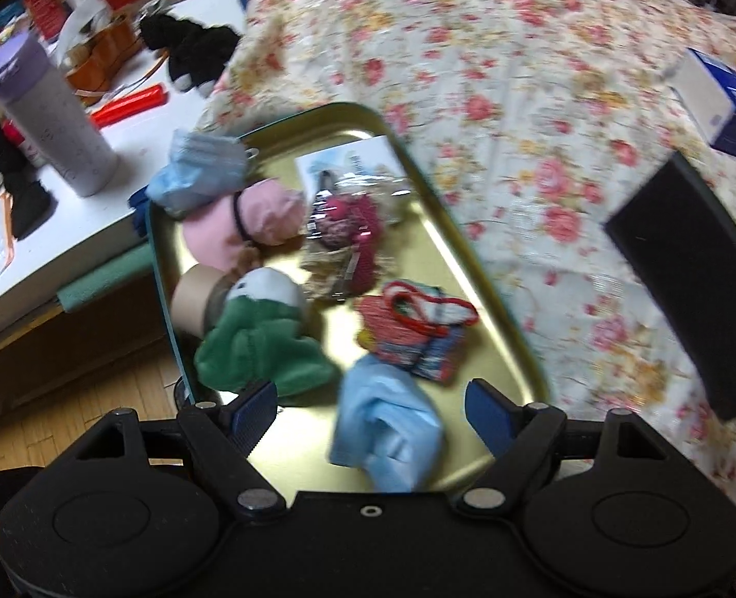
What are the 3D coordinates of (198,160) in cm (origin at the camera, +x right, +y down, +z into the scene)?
(-11.0, -8.9, 22.1)

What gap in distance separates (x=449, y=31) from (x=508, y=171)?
0.153 metres

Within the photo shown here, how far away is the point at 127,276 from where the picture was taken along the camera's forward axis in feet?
1.115

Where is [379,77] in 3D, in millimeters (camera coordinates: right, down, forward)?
(9, -183, 280)

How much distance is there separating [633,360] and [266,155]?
308 millimetres

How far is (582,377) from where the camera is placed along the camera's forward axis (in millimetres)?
203

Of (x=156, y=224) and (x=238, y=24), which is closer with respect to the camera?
(x=156, y=224)

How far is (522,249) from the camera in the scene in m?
0.221

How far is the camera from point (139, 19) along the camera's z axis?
0.397 metres

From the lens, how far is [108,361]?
52.1 cm

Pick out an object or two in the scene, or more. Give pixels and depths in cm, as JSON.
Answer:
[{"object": "light blue cloth", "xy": [385, 419], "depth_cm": 18.6}, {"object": "gold tin", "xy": [490, 293], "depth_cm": 24.3}]

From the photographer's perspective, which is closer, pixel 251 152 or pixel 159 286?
pixel 159 286

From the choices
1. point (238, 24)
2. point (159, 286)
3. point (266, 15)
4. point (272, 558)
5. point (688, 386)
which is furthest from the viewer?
point (238, 24)

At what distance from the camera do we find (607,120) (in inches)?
8.87

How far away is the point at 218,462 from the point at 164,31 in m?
0.520

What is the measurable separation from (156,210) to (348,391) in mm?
203

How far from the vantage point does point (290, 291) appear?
0.215 m

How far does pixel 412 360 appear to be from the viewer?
0.701 ft
